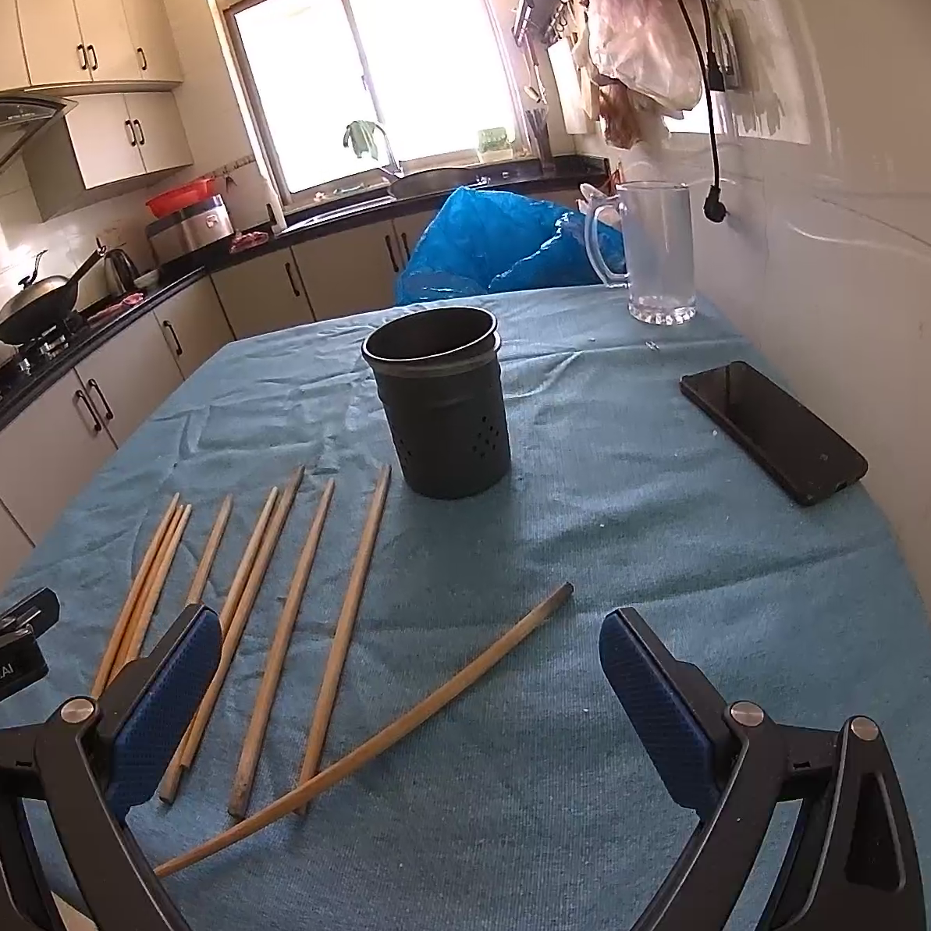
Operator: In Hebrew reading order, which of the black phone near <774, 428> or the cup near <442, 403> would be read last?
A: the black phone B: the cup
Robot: B: the cup
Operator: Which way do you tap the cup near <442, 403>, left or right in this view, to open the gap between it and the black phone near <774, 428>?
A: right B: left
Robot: B: left
